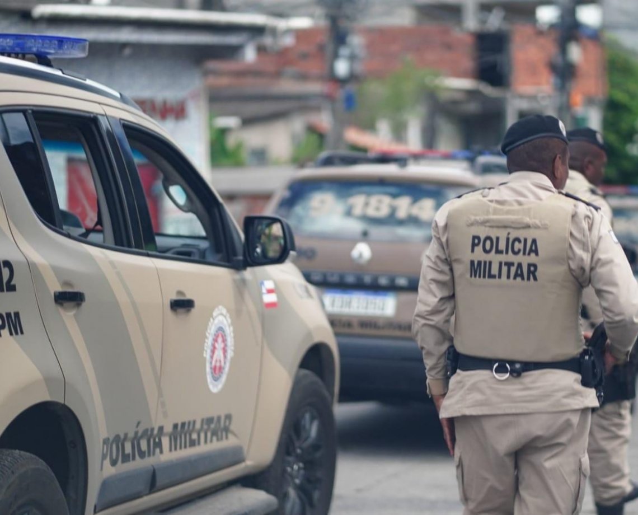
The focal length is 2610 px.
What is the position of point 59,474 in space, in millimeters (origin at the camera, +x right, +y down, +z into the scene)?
(-810, 678, 8141)

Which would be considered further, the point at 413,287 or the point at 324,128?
the point at 324,128

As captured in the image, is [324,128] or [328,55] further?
[324,128]

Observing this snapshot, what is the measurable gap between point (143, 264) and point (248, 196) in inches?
1330

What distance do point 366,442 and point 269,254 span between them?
22.6 ft

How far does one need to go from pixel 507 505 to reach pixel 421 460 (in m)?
7.75

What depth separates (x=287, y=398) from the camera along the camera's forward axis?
11.1 meters

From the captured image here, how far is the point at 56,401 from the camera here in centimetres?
768

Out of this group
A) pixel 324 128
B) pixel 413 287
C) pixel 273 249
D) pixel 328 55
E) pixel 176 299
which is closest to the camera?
pixel 176 299

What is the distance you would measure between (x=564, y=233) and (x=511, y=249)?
19 centimetres

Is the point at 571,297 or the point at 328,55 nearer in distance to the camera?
the point at 571,297

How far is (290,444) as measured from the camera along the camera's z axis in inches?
449

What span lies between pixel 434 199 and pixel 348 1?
33.9 m

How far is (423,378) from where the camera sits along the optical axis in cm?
1562

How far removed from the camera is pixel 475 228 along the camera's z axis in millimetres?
8586

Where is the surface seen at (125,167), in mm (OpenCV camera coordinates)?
(-681, -315, 9172)

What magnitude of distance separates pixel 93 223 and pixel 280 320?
1.89 meters

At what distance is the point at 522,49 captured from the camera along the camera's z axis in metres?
78.9

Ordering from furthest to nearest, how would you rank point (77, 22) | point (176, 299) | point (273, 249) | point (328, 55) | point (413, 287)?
point (328, 55), point (77, 22), point (413, 287), point (273, 249), point (176, 299)

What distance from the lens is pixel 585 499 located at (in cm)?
1412

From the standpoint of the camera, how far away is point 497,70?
7887cm

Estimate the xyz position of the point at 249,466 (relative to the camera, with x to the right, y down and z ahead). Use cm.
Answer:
(-28, 84, 1058)

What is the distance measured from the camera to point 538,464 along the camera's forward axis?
8.42m
